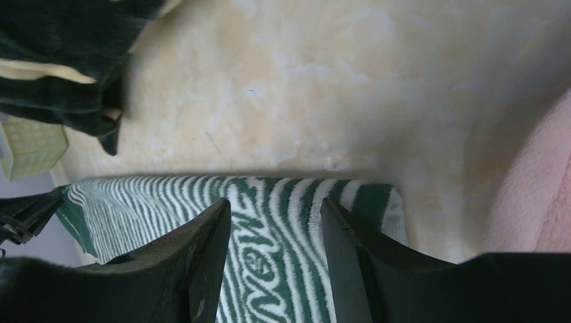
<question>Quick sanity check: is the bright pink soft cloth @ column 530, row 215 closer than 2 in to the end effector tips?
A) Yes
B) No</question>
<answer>B</answer>
